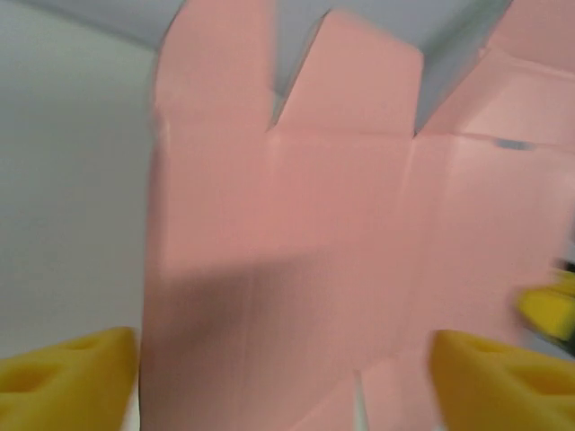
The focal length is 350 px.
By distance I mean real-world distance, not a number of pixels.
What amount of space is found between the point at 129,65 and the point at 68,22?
81 mm

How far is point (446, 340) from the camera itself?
8.6cm

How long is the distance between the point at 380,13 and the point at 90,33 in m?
0.513

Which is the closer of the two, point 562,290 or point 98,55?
point 562,290

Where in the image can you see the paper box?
[296,251]

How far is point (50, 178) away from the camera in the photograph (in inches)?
12.44

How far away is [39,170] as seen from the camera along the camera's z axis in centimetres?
31.3

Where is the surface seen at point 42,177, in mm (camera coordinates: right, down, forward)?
(-216, -34, 311)

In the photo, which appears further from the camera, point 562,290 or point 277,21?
point 277,21

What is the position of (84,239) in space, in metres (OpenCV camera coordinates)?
(-0.177, 0.021, 0.308)

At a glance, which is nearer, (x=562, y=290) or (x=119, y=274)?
(x=562, y=290)

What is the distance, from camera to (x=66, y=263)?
0.288 m

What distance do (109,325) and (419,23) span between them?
2.583 feet

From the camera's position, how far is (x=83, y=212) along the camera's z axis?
32.0 centimetres

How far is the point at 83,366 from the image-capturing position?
0.070m

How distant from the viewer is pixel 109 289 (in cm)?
30.0

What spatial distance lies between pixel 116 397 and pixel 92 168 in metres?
0.320

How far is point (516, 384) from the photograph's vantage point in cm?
6.3
